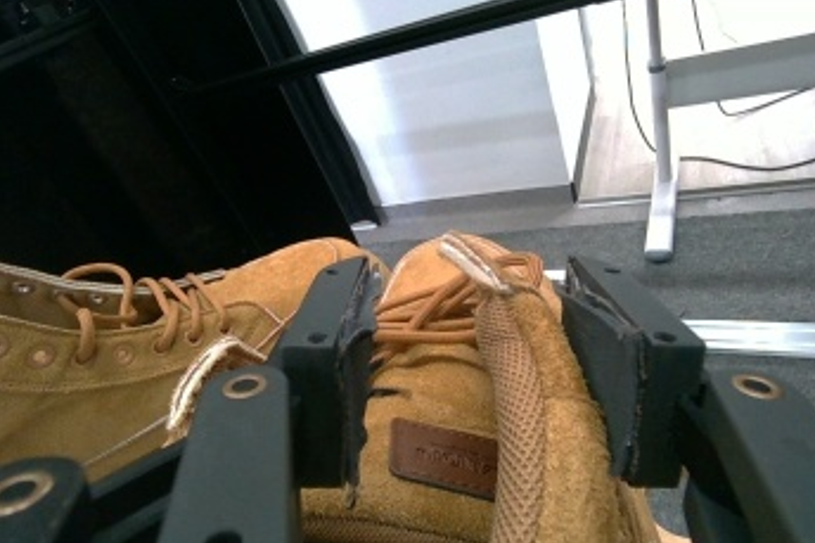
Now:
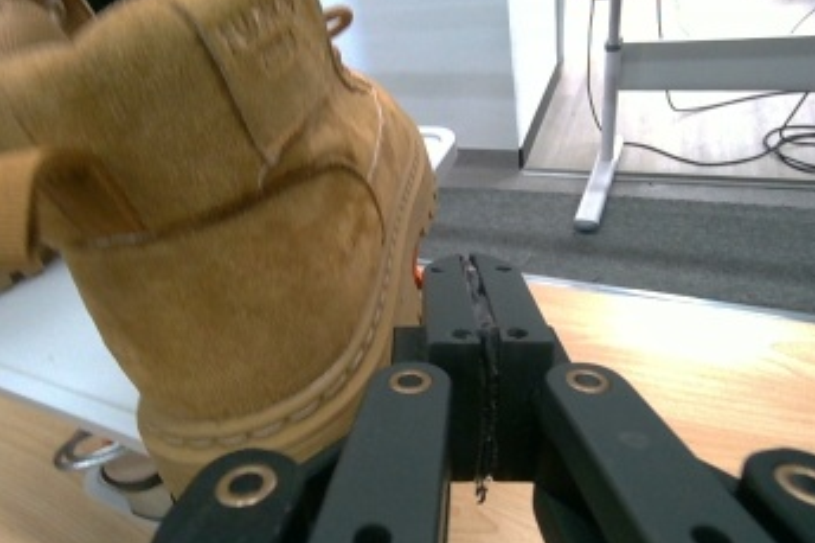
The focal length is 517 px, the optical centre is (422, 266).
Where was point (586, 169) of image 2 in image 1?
[645, 192]
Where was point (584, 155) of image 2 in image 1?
[639, 177]
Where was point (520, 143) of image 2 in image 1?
[570, 176]
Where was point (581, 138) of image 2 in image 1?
[632, 159]
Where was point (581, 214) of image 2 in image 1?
[651, 244]
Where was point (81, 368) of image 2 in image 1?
out of view
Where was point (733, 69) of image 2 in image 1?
[793, 69]
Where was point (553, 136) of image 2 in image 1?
[601, 161]
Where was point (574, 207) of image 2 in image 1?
[641, 236]
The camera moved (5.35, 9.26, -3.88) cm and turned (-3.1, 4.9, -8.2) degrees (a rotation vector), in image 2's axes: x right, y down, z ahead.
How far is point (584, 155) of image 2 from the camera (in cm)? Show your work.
In image 1: (639, 177)
Lens distortion: small
Corrected for the turn = (639, 177) rotated by (3.1, -4.9, 8.2) degrees = (603, 180)
Shift in y = 180 - 155 = 25 px
Pixels from centre = 180 - 266 = -86 px
Depth = (focal length × move down - pixels from centre × move ahead) / shift = (517 × 9.26 - (-86) × (-3.88)) / 25 = (4787.42 - 333.68) / 25 = 4453.74 / 25 = 178.1 cm
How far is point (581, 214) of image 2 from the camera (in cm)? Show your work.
In image 1: (651, 244)
Lens distortion: small
Corrected for the turn = (651, 244) rotated by (3.1, -4.9, 8.2) degrees = (603, 246)
Shift in y = 246 - 214 = 32 px
Pixels from centre = 246 - 266 = -20 px
Depth = (focal length × move down - pixels from centre × move ahead) / shift = (517 × 9.26 - (-20) × (-3.88)) / 32 = (4787.42 - 77.6) / 32 = 4709.82 / 32 = 147.2 cm
